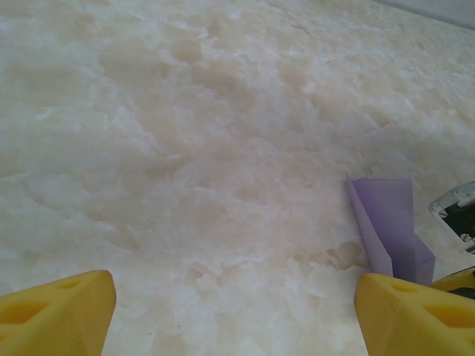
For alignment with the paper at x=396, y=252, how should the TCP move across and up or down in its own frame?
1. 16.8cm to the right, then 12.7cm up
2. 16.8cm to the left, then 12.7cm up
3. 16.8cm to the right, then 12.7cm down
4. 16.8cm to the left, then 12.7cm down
3
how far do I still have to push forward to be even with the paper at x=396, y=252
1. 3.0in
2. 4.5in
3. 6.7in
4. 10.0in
3
